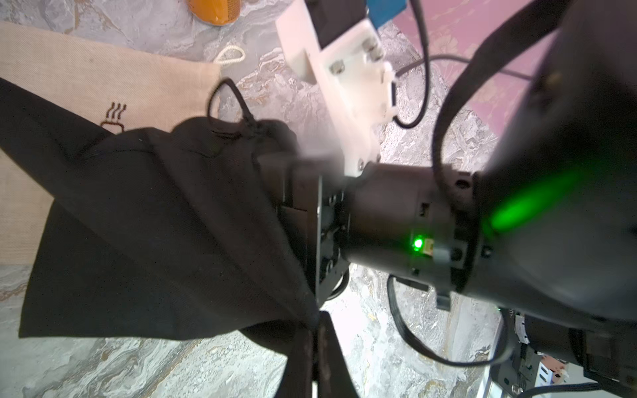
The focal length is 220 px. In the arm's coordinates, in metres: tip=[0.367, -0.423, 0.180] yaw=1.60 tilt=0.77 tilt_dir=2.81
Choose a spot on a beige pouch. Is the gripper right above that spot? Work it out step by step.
Beige pouch: pixel (127, 89)
Where the gripper would land: (267, 281)
Offset right in the picture: about -0.156 m
Offset up in the picture: about 0.185 m
Picture right, in the arm's axes = (cos(yaw), sin(yaw)) = (cos(1.60), sin(1.60)) = (-0.029, 1.000)
Picture up, in the arm's axes = (-sin(yaw), cos(yaw)) = (-1.000, -0.029)
Move = offset right * picture right + offset up * picture up = -0.156 * (-0.029, 1.000) + 0.185 * (-1.000, -0.029) = (-0.180, -0.161) m
Target = tip + move = (0.367, -0.423) + (-0.180, -0.161) = (0.187, -0.584) m
Distance to move = sqrt((-0.180)^2 + (-0.161)^2) = 0.241 m
Lined up (within 0.02 m)? 0.241 >= 0.02, so no
